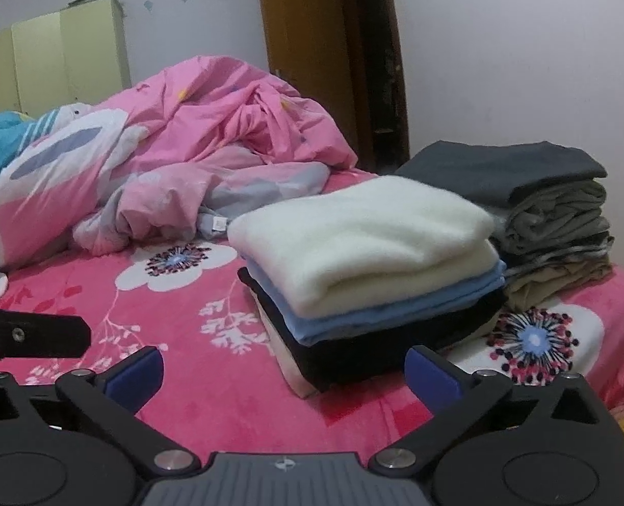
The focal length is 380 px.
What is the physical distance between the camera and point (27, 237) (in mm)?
701

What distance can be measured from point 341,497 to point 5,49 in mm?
2689

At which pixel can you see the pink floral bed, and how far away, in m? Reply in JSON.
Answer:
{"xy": [196, 368], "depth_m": 0.388}

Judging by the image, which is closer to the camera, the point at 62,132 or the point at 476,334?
the point at 476,334

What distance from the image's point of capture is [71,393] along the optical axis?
68 millimetres

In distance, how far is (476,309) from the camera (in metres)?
0.357

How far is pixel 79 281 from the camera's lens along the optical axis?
2.187 feet

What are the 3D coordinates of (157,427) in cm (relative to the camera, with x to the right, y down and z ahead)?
(-14.1, 16.2, 30.7)

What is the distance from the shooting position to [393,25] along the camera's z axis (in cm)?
189.4

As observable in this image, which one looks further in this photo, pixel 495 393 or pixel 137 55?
pixel 137 55

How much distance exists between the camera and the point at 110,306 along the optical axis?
558 millimetres

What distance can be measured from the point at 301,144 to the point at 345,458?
1.149 meters

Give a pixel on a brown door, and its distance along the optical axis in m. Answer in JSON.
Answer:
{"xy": [304, 37], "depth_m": 2.273}

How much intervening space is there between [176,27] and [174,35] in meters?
0.067

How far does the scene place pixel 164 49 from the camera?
2.223m

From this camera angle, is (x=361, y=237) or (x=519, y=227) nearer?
(x=361, y=237)

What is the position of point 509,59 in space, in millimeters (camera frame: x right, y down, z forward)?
(796, -768, 1230)

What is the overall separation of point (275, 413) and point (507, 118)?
59.31 inches

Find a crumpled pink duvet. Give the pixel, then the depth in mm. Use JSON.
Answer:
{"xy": [207, 148], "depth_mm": 973}

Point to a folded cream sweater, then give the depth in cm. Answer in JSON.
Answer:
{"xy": [365, 235], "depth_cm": 32.6}

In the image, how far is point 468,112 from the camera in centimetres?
158.4
